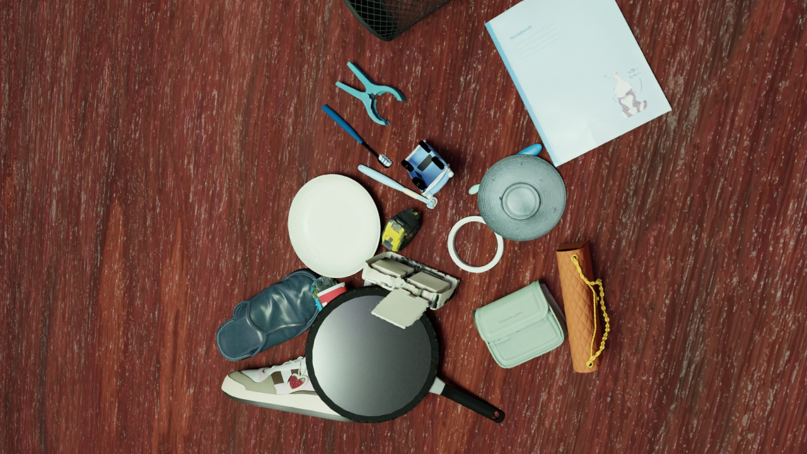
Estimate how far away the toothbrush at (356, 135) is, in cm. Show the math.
Edge pixels: (321, 106), (390, 166)
Real size parallel to the image plane ≈ 15.9 cm
Size in the image = sqrt((390 - 321)^2 + (166 - 106)^2) = 91 px
Focal length ≈ 580 px
Depth = focal length * real size / size in the image = 580 * 15.9 / 91 = 101.3 cm
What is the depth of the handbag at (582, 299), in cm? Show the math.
Edge pixels: (575, 242), (593, 371)
Real size parallel to the image plane ≈ 19.1 cm
Size in the image = sqrt((593 - 575)^2 + (371 - 242)^2) = 130 px
Depth = focal length * real size / size in the image = 580 * 19.1 / 130 = 85.2 cm
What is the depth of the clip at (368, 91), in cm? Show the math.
Edge pixels: (346, 64), (405, 100)
Real size parallel to the image plane ≈ 11.7 cm
Size in the image = sqrt((405 - 346)^2 + (100 - 64)^2) = 69 px
Depth = focal length * real size / size in the image = 580 * 11.7 / 69 = 98.3 cm
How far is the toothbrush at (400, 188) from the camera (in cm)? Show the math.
Edge pixels: (357, 168), (436, 204)
Real size parallel to the image plane ≈ 15.0 cm
Size in the image = sqrt((436 - 357)^2 + (204 - 168)^2) = 87 px
Depth = focal length * real size / size in the image = 580 * 15.0 / 87 = 100.0 cm
